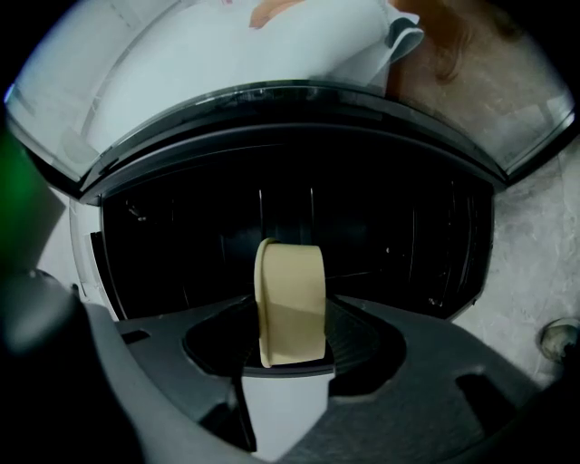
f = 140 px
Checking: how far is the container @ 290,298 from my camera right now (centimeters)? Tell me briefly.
Around 8.7 cm.
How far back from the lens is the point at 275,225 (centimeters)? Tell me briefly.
Estimated at 40.5 cm.
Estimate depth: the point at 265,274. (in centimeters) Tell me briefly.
Approximately 9.1 cm.
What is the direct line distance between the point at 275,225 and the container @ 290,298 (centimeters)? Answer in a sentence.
The distance is about 32.7 cm.
